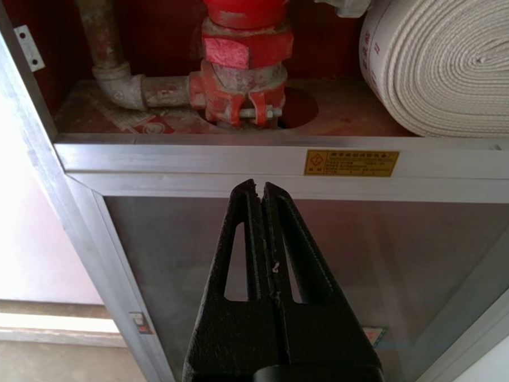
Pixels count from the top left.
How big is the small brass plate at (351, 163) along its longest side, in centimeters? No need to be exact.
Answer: 9 centimeters
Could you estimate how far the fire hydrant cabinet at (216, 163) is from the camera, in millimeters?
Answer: 381 millimeters
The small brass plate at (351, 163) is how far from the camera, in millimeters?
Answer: 366 millimeters
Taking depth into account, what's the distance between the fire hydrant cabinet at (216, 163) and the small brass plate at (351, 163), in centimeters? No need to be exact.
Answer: 14 centimeters
